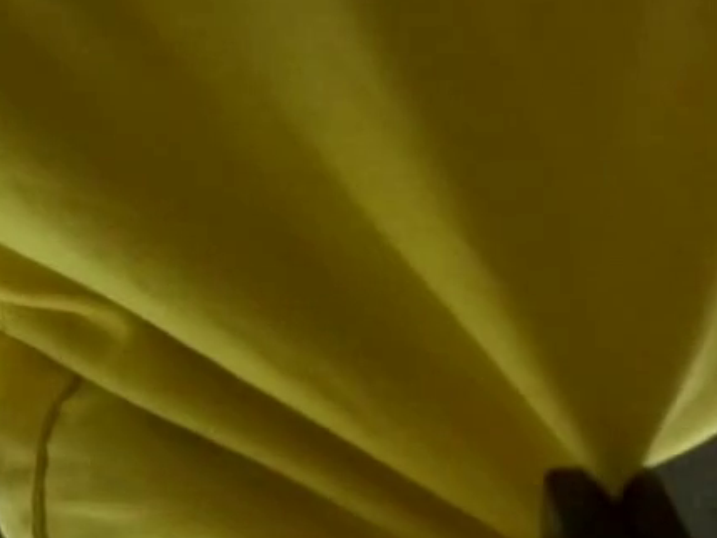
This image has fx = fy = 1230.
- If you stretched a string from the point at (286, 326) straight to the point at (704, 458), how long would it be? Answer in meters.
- approx. 0.451 m
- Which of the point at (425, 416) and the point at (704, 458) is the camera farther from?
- the point at (704, 458)
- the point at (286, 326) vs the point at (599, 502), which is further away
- the point at (286, 326)
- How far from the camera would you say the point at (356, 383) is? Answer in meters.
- approx. 0.176 m
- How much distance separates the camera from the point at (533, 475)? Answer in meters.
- approx. 0.170 m
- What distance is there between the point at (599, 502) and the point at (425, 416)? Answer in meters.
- approx. 0.031 m
